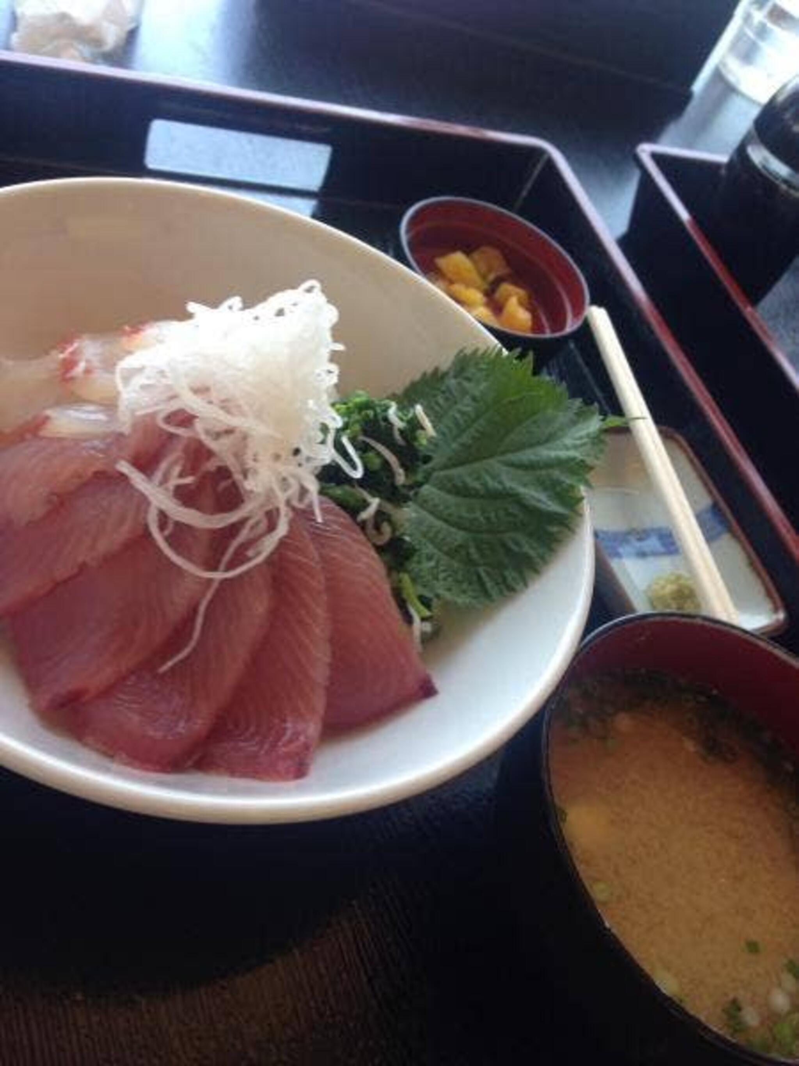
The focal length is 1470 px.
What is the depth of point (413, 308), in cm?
49.1
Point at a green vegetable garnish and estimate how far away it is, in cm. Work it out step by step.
Location: (467, 477)
Endpoints: (379, 554), (565, 390)
Size in the image = √((565 − 379)² + (554 − 390)²) = 248 px
Actual size ≈ 7.8 cm
Depth = focal length × actual size / size in the image = 1470 × 7.8 / 248 = 46.2 cm
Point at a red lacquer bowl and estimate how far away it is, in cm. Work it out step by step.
Location: (519, 254)
Endpoints: (414, 205), (583, 318)
Size in the image = √((583 − 414)² + (318 − 205)²) = 203 px
Actual size ≈ 8.3 cm
Depth = focal length × actual size / size in the image = 1470 × 8.3 / 203 = 60.1 cm
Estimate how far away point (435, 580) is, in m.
0.451
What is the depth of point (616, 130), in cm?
78.5
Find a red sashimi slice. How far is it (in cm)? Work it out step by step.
Location: (280, 676)
Endpoints: (254, 776), (304, 522)
Size in the image = √((304 − 254)² + (776 − 522)²) = 259 px
Actual size ≈ 7.1 cm
Depth = focal length × actual size / size in the image = 1470 × 7.1 / 259 = 40.3 cm
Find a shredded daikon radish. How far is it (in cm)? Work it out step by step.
Location: (241, 413)
Endpoints: (206, 576), (270, 298)
Size in the image = √((270 − 206)² + (576 − 298)²) = 285 px
Actual size ≈ 8.1 cm
Depth = focal length × actual size / size in the image = 1470 × 8.1 / 285 = 41.8 cm
